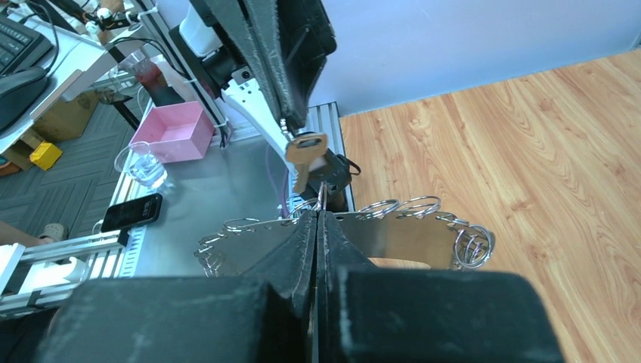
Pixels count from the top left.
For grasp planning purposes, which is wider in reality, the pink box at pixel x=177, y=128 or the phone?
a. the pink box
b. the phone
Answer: a.
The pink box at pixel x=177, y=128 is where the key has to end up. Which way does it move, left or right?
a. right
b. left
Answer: b.
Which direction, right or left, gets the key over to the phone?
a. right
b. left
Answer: b.
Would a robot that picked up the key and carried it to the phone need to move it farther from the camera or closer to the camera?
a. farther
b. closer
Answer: a.
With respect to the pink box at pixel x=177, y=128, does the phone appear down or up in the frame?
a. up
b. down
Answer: b.
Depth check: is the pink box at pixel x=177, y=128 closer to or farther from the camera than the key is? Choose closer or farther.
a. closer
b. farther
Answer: b.
